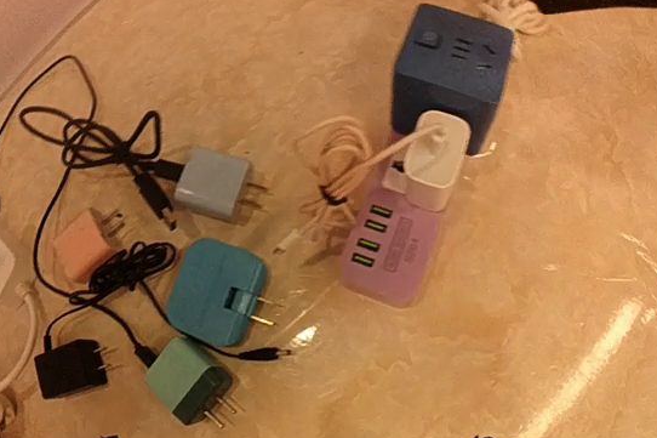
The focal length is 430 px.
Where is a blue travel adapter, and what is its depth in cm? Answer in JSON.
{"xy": [222, 278], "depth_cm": 27.6}
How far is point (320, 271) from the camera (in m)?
0.280
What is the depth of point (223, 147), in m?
0.315
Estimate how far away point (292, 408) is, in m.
0.265
